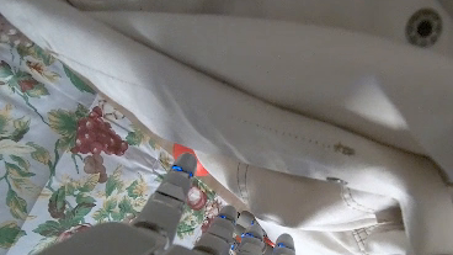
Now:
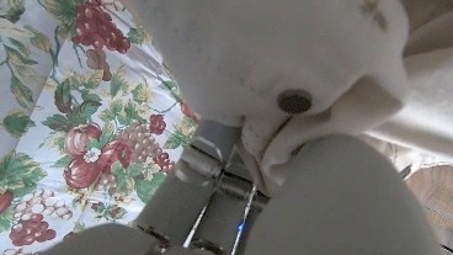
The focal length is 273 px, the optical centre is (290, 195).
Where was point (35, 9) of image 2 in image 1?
[38, 127]
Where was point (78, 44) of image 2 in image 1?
[76, 153]
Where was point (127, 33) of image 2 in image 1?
[125, 137]
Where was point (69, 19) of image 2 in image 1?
[70, 132]
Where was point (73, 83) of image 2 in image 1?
[68, 189]
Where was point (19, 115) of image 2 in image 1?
[11, 226]
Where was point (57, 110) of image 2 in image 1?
[50, 216]
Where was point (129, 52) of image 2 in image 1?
[127, 153]
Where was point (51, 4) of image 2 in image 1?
[54, 121]
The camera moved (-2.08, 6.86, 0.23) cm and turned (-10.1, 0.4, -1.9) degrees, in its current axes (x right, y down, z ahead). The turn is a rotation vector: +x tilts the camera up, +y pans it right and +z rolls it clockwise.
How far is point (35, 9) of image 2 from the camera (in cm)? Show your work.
In image 1: (38, 127)
Lens distortion: small, but non-square pixels can throw off triangulation
Depth: about 41.1 cm
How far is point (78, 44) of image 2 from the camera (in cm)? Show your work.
In image 1: (76, 153)
Lens distortion: small, but non-square pixels can throw off triangulation
Depth: about 45.0 cm
